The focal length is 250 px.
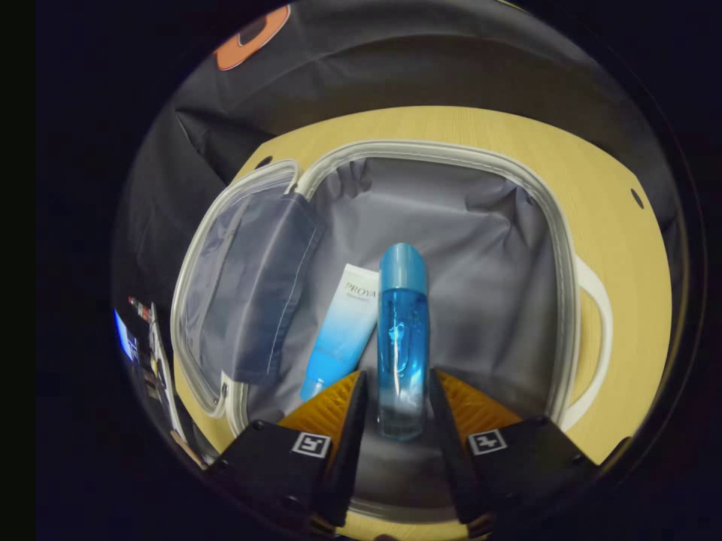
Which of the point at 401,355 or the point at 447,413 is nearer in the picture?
the point at 447,413

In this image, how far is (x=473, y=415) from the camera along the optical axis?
0.254 ft

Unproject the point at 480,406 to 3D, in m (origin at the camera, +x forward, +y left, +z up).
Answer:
(0.082, -0.050, -0.066)

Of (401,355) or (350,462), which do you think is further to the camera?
(401,355)

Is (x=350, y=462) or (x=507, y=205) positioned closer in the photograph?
(x=350, y=462)

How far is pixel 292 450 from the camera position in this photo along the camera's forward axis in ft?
0.190

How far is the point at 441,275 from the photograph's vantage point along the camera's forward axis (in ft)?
0.685

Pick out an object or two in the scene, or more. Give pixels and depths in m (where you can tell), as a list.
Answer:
- suitcase (441, 150): 0.191 m
- white-and-blue tube (344, 330)
- blue bottle (401, 323)

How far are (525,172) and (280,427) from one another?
24.4 centimetres

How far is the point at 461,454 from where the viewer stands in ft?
0.174

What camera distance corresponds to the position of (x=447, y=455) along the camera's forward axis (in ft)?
0.186

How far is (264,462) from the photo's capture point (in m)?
0.050

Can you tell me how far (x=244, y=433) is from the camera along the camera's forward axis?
0.213 feet

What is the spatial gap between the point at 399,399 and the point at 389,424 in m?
0.023

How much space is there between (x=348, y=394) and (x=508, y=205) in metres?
0.213

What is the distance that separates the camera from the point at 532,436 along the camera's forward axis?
48mm

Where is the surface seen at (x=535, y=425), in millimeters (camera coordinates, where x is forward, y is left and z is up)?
(53, -60, -61)

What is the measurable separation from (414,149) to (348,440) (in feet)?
0.807
